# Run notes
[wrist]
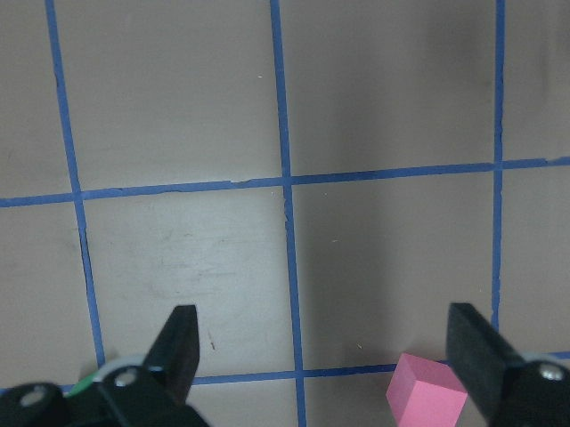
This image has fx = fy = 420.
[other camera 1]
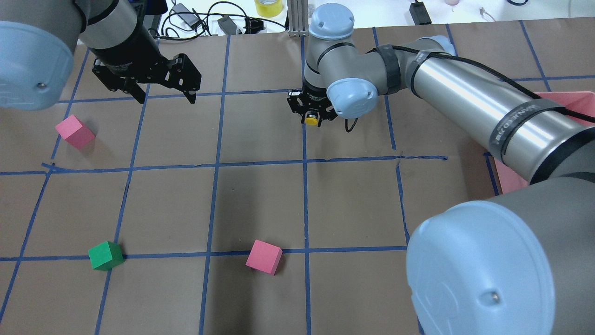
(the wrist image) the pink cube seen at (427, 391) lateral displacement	Right by 5.0 in.
